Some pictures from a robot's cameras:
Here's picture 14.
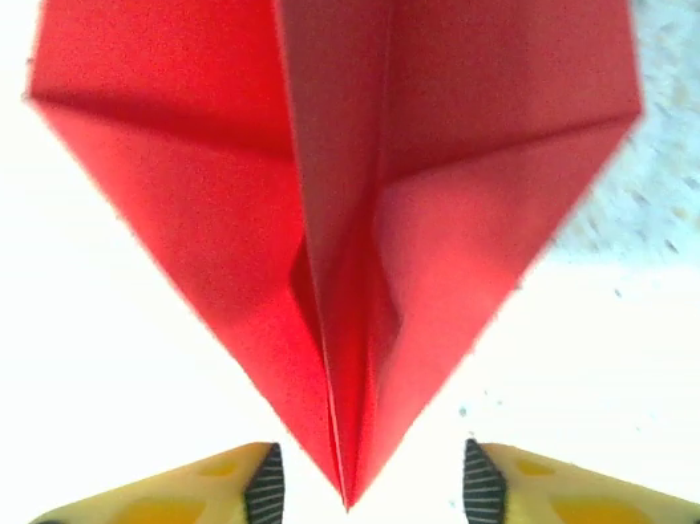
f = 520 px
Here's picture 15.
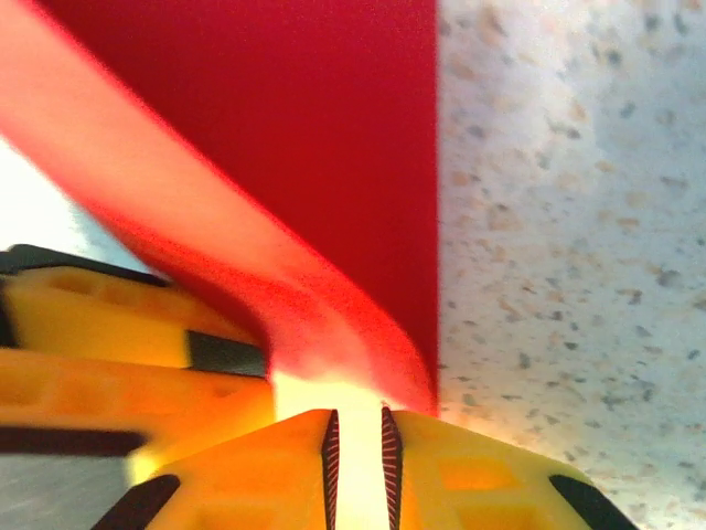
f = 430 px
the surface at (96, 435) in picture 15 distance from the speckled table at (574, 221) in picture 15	3.2 inches
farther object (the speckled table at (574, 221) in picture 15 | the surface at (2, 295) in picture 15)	The surface at (2, 295) in picture 15
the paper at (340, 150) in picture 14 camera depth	3.4 inches
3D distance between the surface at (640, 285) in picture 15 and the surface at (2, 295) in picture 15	4.8 inches
